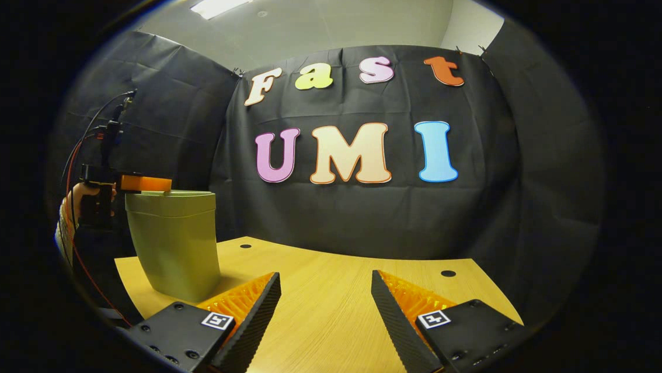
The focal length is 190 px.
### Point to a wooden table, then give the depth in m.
(333, 303), 0.367 m

